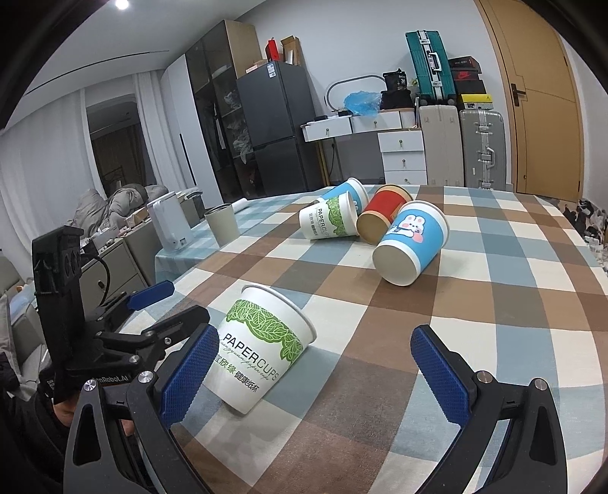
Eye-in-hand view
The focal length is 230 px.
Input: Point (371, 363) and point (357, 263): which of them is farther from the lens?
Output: point (357, 263)
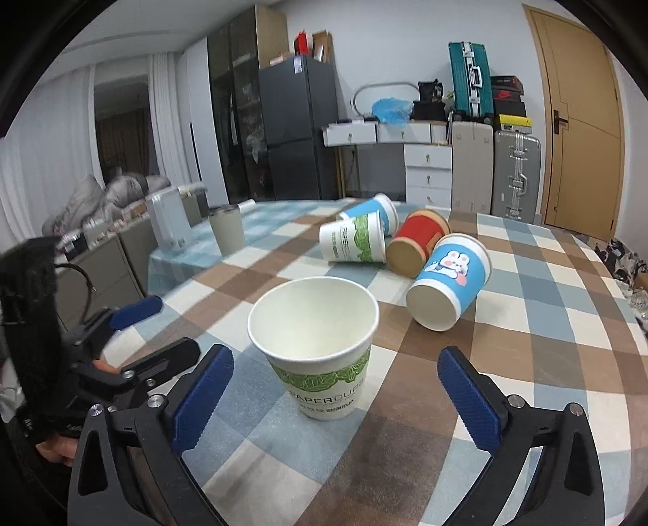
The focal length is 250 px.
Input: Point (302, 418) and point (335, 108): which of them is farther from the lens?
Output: point (335, 108)
